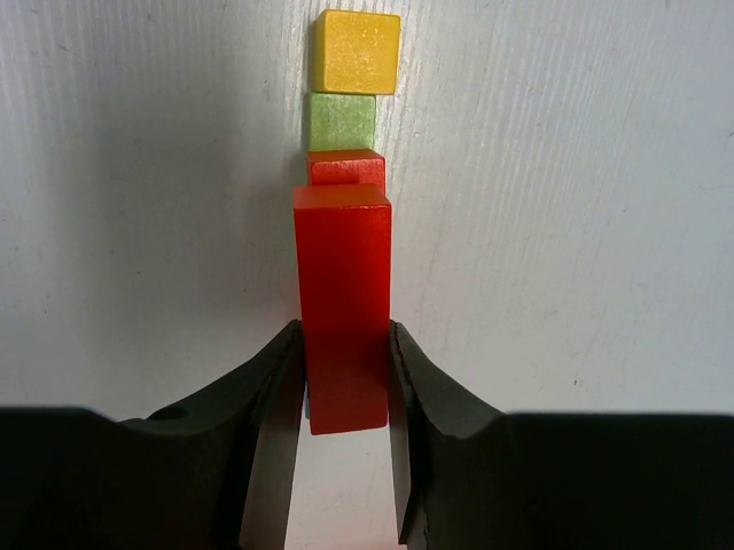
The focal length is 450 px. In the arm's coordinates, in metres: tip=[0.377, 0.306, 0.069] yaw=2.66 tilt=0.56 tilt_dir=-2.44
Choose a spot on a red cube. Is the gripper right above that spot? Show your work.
Red cube: at (342, 220)
Spot straight below the gripper: (348, 331)
Offset right in the image ~ -0.005 m
Offset up in the image ~ 0.042 m
Image right, in the arm's axes = (cos(yaw), sin(yaw)) = (cos(2.66), sin(2.66)) = (-0.886, 0.463)
Image up, in the arm's axes = (-sin(yaw), cos(yaw)) = (-0.463, -0.886)
Move = offset right * image right + offset up * image up = -0.005 * (-0.886, 0.463) + 0.042 * (-0.463, -0.886) = (-0.015, -0.040) m
New position = tip + move = (0.377, 0.306) + (-0.015, -0.040) = (0.362, 0.266) m
Distance to move = sqrt((-0.015)**2 + (-0.040)**2) = 0.043 m
Lined up (within 0.02 m)? 0.043 >= 0.02, so no
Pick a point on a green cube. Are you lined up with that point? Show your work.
Green cube: at (342, 119)
Spot straight below the gripper: (348, 331)
Offset right in the image ~ 0.006 m
Offset up in the image ~ 0.065 m
Image right, in the arm's axes = (cos(yaw), sin(yaw)) = (cos(2.66), sin(2.66)) = (-0.886, 0.463)
Image up, in the arm's axes = (-sin(yaw), cos(yaw)) = (-0.463, -0.886)
Move = offset right * image right + offset up * image up = 0.006 * (-0.886, 0.463) + 0.065 * (-0.463, -0.886) = (-0.035, -0.055) m
New position = tip + move = (0.377, 0.306) + (-0.035, -0.055) = (0.342, 0.251) m
Distance to move = sqrt((-0.035)**2 + (-0.055)**2) = 0.065 m
Lined up (within 0.02 m)? 0.065 >= 0.02, so no
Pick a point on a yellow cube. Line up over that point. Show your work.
Yellow cube: at (358, 42)
Spot straight below the gripper: (348, 331)
Offset right in the image ~ 0.010 m
Offset up in the image ~ 0.089 m
Image right, in the arm's axes = (cos(yaw), sin(yaw)) = (cos(2.66), sin(2.66)) = (-0.886, 0.463)
Image up, in the arm's axes = (-sin(yaw), cos(yaw)) = (-0.463, -0.886)
Move = offset right * image right + offset up * image up = 0.010 * (-0.886, 0.463) + 0.089 * (-0.463, -0.886) = (-0.050, -0.074) m
New position = tip + move = (0.377, 0.306) + (-0.050, -0.074) = (0.327, 0.232) m
Distance to move = sqrt((-0.050)**2 + (-0.074)**2) = 0.089 m
Lined up before moving (within 0.02 m)? 0.089 >= 0.02, so no
